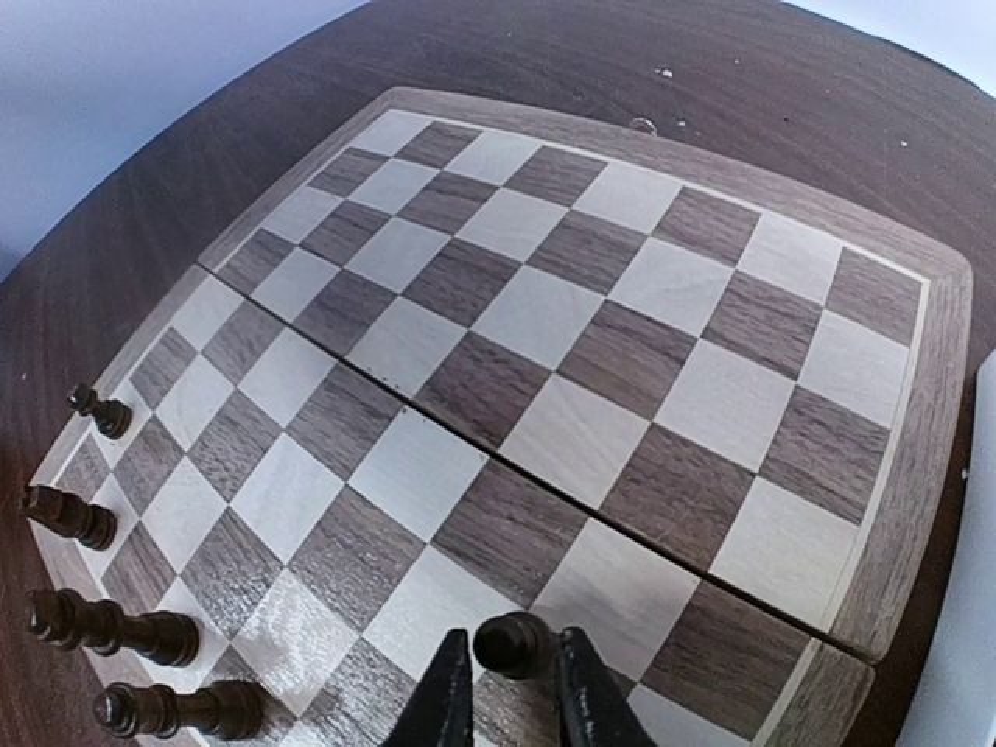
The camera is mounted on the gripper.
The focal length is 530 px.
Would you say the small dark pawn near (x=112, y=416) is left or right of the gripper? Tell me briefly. Left, judging by the image.
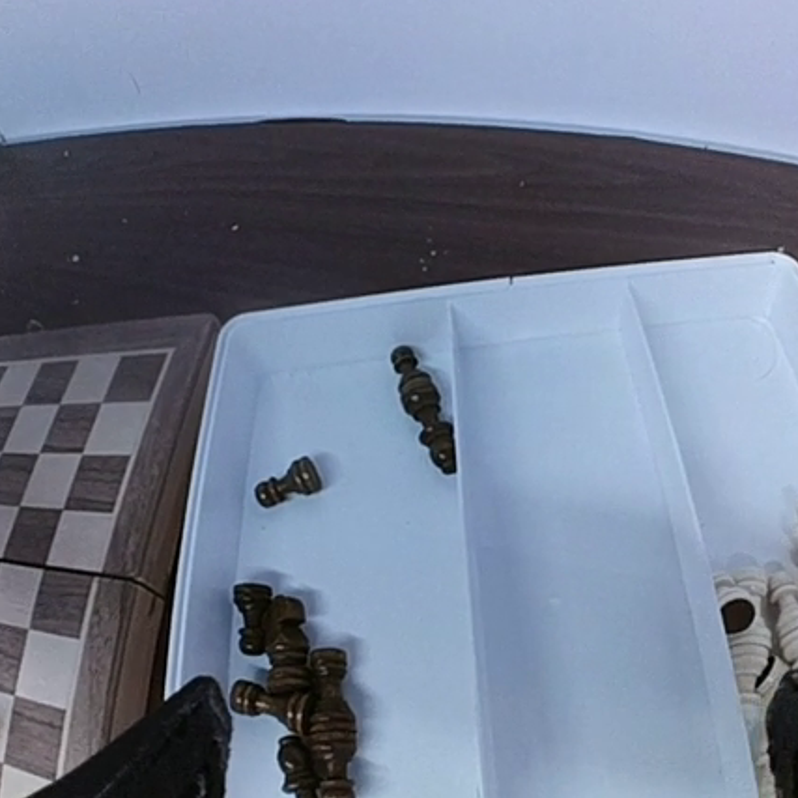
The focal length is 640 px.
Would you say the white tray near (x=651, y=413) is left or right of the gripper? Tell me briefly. Right, judging by the image.
